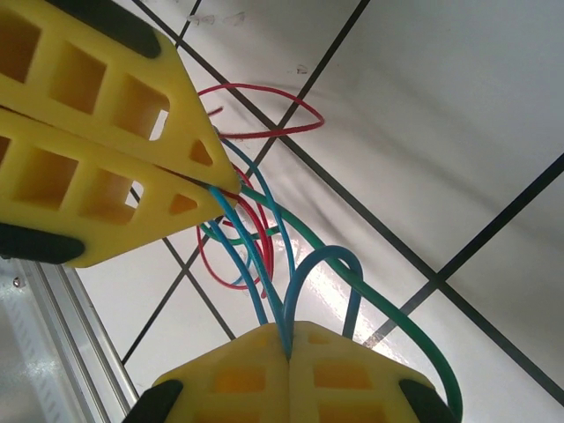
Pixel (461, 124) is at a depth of thirteen centimetres.
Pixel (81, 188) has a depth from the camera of seven centimetres.
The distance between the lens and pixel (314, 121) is sixteen centimetres.
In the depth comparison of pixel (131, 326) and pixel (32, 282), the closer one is pixel (131, 326).
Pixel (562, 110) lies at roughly eleven centimetres from the camera.
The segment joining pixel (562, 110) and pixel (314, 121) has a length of nine centimetres.
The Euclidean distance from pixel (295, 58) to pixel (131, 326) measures twenty centimetres.
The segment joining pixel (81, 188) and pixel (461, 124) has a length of twelve centimetres.
